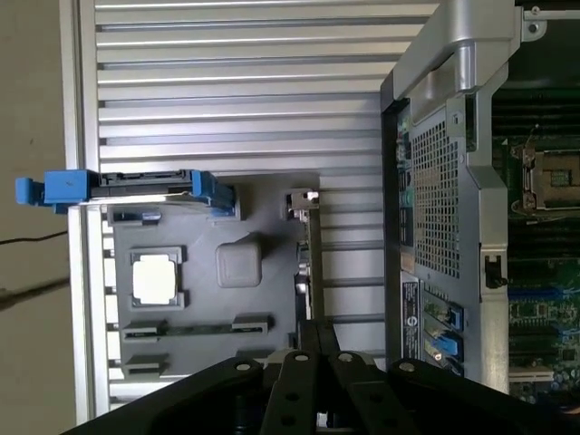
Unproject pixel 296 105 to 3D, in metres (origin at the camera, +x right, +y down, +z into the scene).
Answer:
(0.007, -0.122, 0.378)

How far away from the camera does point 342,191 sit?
38.0 centimetres

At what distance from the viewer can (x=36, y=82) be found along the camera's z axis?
120.4 centimetres

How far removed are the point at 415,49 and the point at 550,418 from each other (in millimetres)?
256

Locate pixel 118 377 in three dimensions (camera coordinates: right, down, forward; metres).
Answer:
(-0.186, 0.169, 0.383)

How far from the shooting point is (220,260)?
237mm

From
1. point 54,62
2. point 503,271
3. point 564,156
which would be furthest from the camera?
point 54,62

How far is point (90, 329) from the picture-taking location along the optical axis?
0.386 meters

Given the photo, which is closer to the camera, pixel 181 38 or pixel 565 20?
pixel 565 20

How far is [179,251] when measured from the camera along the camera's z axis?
36.2 cm

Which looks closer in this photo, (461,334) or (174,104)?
(461,334)

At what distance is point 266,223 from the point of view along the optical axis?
14.68 inches

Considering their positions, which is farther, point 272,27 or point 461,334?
point 272,27

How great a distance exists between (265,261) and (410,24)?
0.293 m

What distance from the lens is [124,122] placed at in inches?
14.89

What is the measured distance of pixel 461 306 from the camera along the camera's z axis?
235mm

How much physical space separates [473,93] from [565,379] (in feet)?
1.064

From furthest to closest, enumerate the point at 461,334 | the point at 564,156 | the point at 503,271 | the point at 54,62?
the point at 54,62 → the point at 564,156 → the point at 461,334 → the point at 503,271

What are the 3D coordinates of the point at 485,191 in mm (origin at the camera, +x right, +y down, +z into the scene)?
(114, -17, 209)

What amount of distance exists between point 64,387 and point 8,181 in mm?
732

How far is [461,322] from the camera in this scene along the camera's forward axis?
9.18 inches

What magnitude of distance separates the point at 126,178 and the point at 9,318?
136.0 cm

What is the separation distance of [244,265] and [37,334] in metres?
1.340
